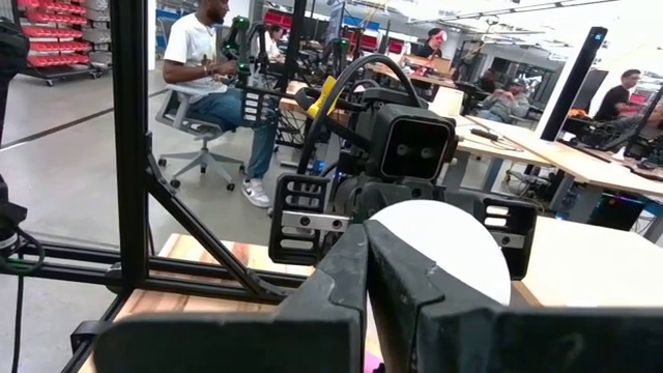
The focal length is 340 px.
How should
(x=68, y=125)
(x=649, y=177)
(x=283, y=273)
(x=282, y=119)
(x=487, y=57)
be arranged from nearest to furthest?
1. (x=283, y=273)
2. (x=282, y=119)
3. (x=649, y=177)
4. (x=68, y=125)
5. (x=487, y=57)

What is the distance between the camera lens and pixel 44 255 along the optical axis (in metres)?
0.598

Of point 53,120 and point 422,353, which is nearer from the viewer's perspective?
point 422,353

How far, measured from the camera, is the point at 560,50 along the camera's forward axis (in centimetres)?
419.6

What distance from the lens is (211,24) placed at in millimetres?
2089

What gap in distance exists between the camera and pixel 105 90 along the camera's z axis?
409.4 centimetres

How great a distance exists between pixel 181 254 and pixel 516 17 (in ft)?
16.590

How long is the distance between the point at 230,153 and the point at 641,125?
3.594 meters

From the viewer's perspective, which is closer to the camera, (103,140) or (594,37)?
(594,37)

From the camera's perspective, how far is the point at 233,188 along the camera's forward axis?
239.5 cm

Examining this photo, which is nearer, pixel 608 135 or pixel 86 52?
pixel 608 135

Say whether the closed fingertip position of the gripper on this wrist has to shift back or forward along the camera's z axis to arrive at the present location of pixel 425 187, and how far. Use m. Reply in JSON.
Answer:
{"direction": "forward", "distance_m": 0.109}

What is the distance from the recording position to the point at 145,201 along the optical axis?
53.1 centimetres

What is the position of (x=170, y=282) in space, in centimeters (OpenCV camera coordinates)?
(-29.1, 18.1, 60.7)

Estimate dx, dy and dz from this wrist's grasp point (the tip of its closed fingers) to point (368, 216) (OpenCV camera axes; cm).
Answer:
(1.1, 0.0, 8.3)

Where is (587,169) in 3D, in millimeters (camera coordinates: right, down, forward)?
(1672, -86, 2153)

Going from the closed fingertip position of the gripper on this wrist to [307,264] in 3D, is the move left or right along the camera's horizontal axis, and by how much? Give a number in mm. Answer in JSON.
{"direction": "left", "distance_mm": 25}

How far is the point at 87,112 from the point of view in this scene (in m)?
3.316

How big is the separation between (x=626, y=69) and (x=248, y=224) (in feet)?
12.899

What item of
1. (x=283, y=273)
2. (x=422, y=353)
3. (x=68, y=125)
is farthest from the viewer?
(x=68, y=125)

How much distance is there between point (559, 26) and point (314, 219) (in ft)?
17.122

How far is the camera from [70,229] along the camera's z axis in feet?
5.722

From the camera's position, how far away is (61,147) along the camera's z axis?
2.534 meters

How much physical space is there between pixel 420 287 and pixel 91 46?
518.5 cm

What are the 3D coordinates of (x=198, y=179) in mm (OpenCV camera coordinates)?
(-960, -22, 2441)

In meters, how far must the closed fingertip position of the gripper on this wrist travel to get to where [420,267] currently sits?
0.037

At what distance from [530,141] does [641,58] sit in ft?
6.581
